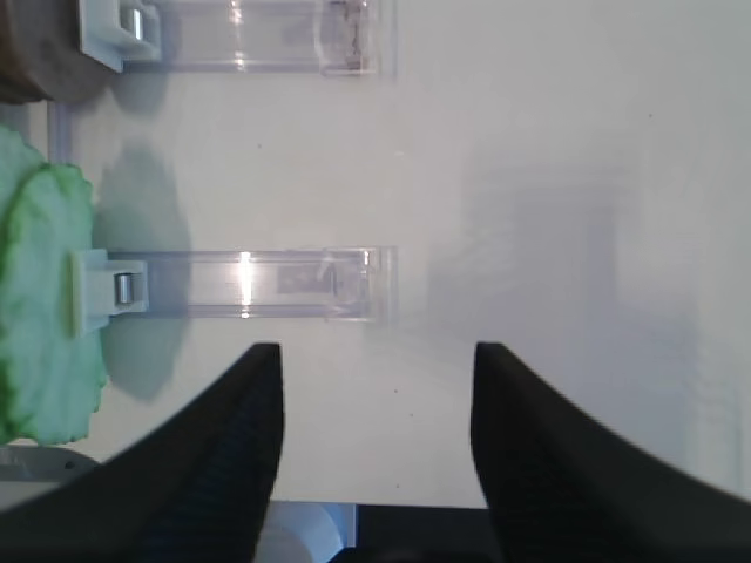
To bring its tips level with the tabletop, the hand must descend 174mm.
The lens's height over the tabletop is 295mm.
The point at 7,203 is 85mm above the tabletop.
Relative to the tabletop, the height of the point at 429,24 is 0mm.
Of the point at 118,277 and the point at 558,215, the point at 558,215 is lower.
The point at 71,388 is 54mm above the tabletop.
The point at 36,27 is 74mm above the tabletop.
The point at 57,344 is 65mm above the tabletop.
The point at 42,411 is 79mm above the tabletop.
